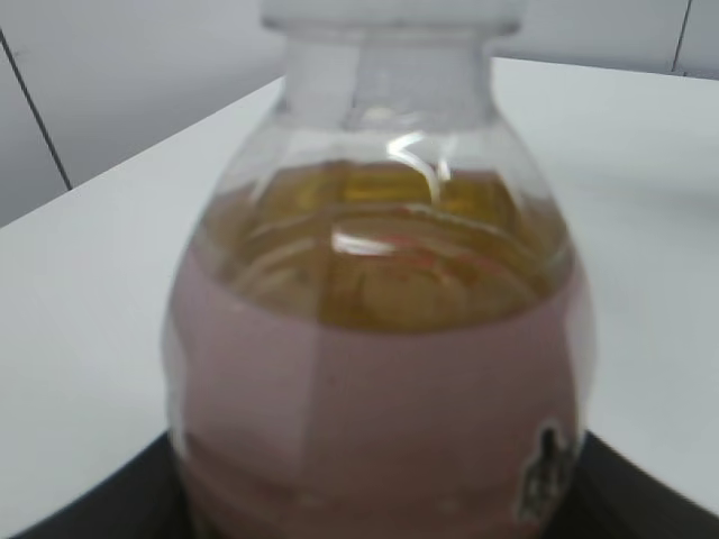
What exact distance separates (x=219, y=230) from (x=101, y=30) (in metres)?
0.258

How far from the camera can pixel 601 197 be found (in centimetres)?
38.7

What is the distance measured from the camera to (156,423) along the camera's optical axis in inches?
10.46

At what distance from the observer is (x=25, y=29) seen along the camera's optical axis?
461 millimetres

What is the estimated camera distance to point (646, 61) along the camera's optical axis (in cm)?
59.0

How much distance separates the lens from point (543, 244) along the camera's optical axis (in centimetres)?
35.7

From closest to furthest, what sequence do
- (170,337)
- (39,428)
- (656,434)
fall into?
(656,434) → (39,428) → (170,337)

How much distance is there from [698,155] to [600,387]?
252mm

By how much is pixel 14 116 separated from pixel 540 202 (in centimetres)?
43.7

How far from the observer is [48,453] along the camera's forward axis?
25.9 cm

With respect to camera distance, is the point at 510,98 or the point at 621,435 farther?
the point at 510,98

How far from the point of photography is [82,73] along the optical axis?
50.7cm

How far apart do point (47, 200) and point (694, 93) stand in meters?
0.599

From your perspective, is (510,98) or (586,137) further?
(510,98)

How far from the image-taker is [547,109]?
0.508 metres

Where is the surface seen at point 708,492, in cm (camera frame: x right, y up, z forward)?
(13.6, -9.4, 21.6)

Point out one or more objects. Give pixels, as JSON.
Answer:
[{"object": "bottle", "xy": [383, 336]}]

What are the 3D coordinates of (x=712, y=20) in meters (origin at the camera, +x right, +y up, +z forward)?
(0.344, 0.224, 0.541)
